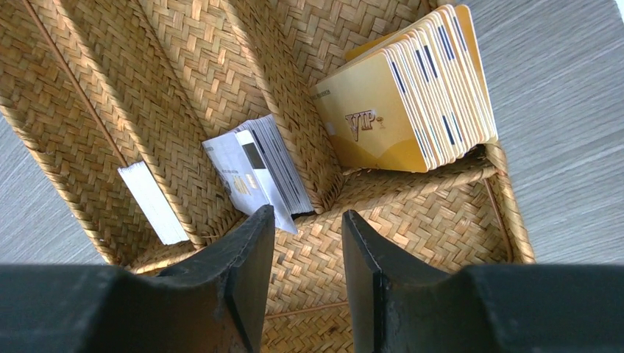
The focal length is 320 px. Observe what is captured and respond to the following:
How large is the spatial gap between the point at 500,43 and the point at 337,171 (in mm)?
114

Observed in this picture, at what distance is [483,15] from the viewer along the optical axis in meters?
0.17

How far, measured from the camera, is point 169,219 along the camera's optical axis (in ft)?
0.62

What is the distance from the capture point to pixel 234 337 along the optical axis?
0.07 metres

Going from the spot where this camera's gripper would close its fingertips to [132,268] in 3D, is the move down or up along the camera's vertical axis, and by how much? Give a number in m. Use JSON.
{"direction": "down", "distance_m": 0.048}

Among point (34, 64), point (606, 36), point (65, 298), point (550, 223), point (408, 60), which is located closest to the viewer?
point (65, 298)

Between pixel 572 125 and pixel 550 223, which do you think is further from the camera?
pixel 550 223

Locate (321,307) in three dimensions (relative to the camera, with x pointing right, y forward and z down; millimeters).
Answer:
(6, 256, 105)

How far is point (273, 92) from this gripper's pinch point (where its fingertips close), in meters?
0.06

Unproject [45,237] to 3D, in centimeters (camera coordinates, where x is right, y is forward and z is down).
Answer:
(-28.4, 33.3, 6.4)

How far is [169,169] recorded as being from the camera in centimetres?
19.0

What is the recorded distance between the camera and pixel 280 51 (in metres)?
0.18

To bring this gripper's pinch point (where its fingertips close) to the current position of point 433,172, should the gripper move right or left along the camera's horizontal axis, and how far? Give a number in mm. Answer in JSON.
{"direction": "right", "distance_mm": 62}

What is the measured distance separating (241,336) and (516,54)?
0.19 m

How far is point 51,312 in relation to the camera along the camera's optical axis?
0.102 ft

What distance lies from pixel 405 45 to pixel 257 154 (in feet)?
0.26

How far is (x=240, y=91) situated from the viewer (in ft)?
0.70

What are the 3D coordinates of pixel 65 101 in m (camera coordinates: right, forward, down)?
(-0.183, 0.232, -0.057)

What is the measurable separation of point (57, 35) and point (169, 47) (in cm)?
9.5

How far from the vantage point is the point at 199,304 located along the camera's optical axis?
51mm

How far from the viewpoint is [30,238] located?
34.0cm

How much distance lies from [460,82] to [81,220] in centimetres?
24.1

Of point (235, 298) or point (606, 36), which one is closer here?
point (235, 298)

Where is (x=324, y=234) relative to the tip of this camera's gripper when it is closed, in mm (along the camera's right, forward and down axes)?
(11, 89, 25)

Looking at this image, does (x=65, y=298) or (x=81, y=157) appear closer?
(x=65, y=298)

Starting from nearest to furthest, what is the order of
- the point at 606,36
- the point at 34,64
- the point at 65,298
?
1. the point at 65,298
2. the point at 606,36
3. the point at 34,64

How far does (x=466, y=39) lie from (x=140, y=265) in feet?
0.77
